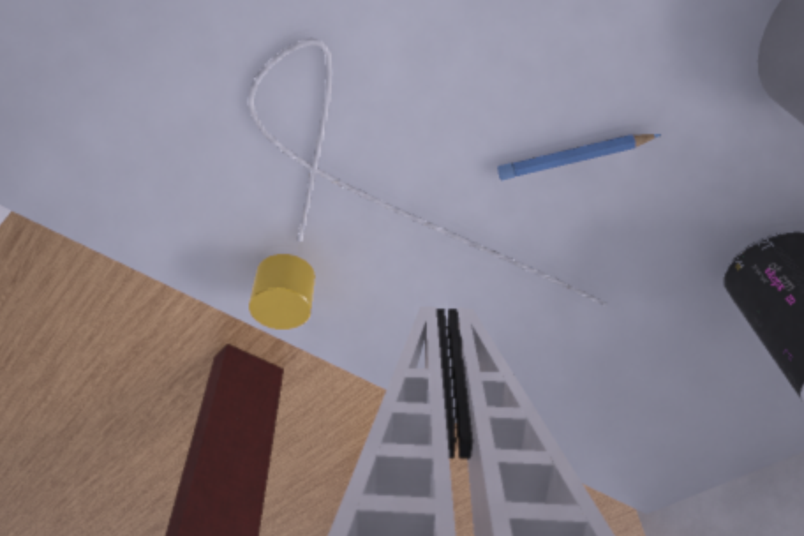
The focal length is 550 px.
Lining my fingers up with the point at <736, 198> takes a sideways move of 0.222 m to the right.
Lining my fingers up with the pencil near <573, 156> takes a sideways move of 0.096 m to the right.
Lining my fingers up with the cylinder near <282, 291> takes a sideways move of 0.095 m to the left.
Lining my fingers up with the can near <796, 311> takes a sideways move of 0.249 m to the right.
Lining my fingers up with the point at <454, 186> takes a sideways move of 0.022 m to the right.
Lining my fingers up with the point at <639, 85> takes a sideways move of 0.129 m to the right.
